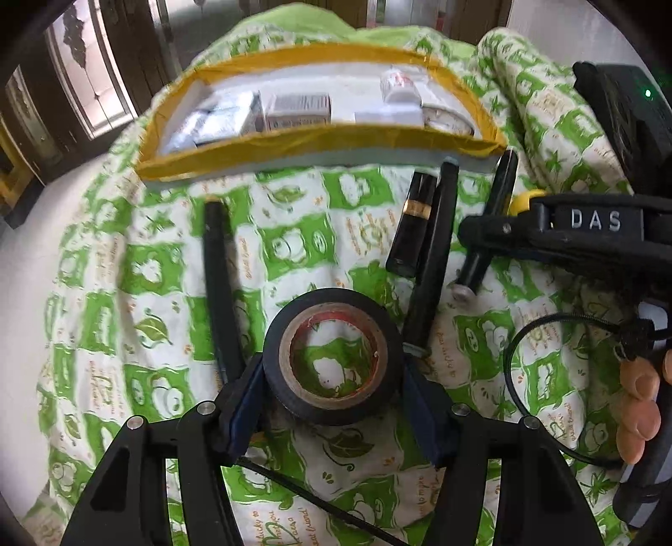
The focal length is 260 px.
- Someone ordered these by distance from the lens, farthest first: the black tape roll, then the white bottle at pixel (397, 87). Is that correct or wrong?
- wrong
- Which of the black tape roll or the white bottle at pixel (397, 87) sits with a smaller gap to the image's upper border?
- the white bottle
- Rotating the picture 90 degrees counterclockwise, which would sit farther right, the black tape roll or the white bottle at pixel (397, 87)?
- the black tape roll
